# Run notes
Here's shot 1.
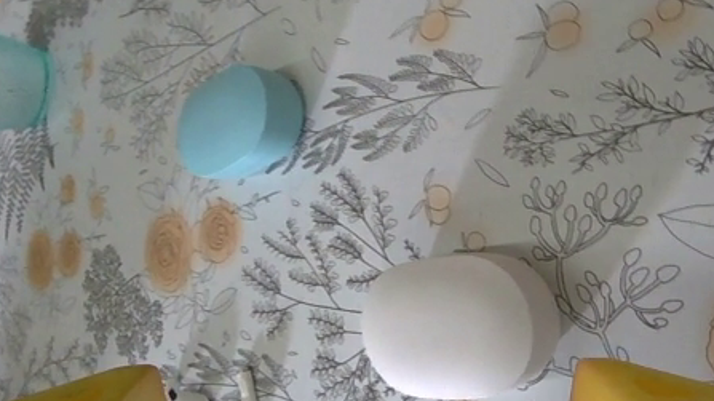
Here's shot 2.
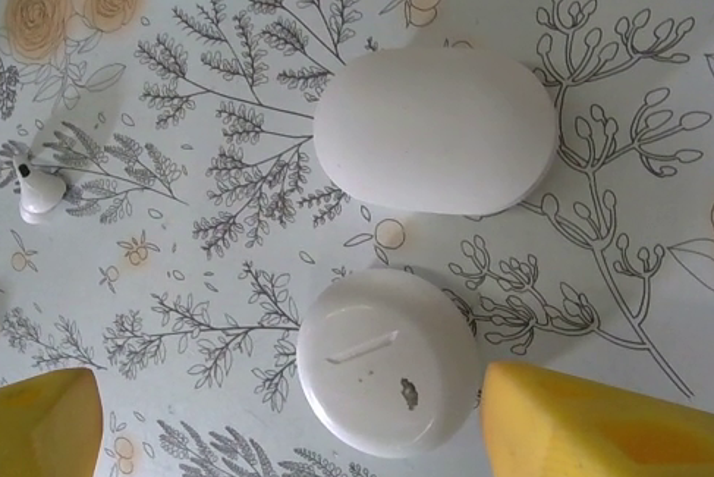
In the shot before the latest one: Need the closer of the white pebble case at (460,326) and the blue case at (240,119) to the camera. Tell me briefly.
The white pebble case is nearer the lens.
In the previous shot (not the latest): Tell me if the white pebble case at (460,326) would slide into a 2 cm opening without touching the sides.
no
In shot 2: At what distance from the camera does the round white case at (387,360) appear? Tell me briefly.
I'd estimate 15 cm.
